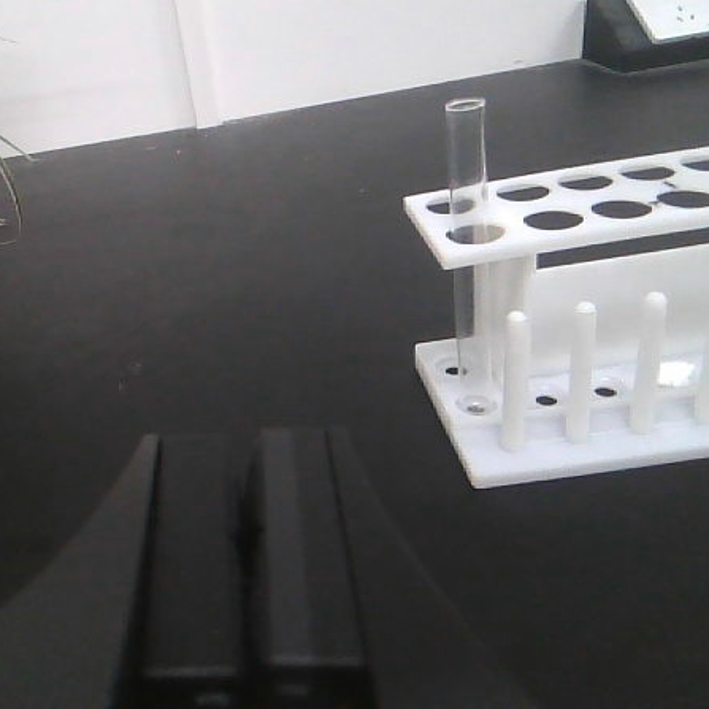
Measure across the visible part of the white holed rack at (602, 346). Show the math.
True span ≈ 13.9 cm
Edges: (578, 166), (619, 468)
Span in pixels = √((619 − 578)² + (468 − 166)²) = 305 px
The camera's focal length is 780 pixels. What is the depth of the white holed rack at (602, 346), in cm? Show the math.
Distance from the camera = focal length × true span / span in pixels = 780 × 13.9 / 305 = 35.5 cm
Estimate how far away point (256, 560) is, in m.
0.087
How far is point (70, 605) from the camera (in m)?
0.075
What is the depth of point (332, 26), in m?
0.849
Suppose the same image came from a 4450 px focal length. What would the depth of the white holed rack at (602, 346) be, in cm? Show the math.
Distance from the camera = focal length × true span / span in pixels = 4450 × 13.9 / 305 = 202.8 cm
